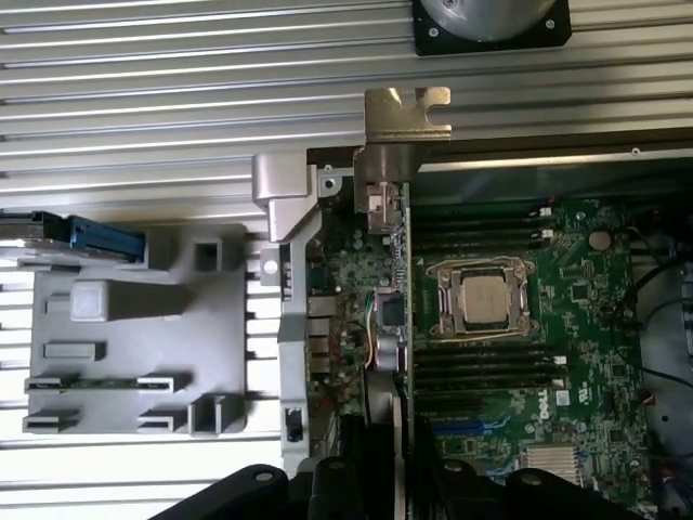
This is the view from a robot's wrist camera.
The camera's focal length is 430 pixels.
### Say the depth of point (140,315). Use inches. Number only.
13.3

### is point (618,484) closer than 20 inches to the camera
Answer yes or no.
Yes

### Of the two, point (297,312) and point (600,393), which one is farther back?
point (600,393)

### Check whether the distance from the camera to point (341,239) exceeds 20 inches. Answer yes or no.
No

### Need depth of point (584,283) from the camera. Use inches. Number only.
15.7

